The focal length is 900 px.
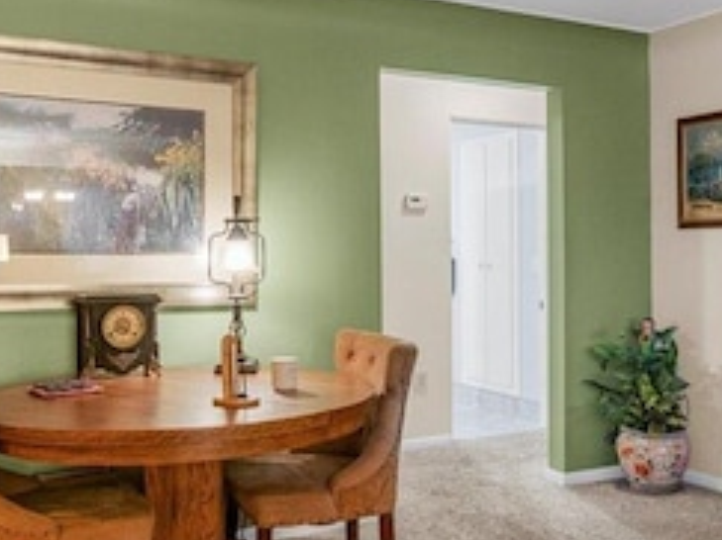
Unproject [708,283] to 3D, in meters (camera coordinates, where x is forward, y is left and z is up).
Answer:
(4.67, -1.88, -0.07)

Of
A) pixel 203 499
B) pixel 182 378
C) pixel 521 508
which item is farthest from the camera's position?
pixel 521 508

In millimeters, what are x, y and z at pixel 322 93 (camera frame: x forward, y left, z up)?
(4184, 165, 826)

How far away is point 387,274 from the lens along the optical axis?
588cm

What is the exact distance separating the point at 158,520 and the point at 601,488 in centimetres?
269

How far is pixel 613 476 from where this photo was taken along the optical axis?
16.1ft

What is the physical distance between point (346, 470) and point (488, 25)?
99.9 inches

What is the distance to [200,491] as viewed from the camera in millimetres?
2876

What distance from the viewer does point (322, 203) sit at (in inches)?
165

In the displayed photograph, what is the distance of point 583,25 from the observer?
190 inches

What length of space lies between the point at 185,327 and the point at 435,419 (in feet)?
7.96

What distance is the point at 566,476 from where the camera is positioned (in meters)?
4.77

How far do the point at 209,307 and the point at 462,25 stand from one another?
191cm

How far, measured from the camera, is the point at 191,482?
2.87 metres

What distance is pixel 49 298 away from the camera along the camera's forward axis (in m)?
3.66

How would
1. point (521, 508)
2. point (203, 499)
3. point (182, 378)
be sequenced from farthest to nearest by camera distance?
point (521, 508) → point (182, 378) → point (203, 499)

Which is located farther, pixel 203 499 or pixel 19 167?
pixel 19 167

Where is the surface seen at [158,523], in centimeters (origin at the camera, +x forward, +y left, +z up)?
(286, 60, -77)

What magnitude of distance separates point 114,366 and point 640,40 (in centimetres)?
337

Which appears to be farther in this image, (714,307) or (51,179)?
(714,307)

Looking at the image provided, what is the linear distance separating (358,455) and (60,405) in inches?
40.3

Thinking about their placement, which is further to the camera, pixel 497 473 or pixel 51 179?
pixel 497 473

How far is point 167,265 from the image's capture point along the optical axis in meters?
3.84
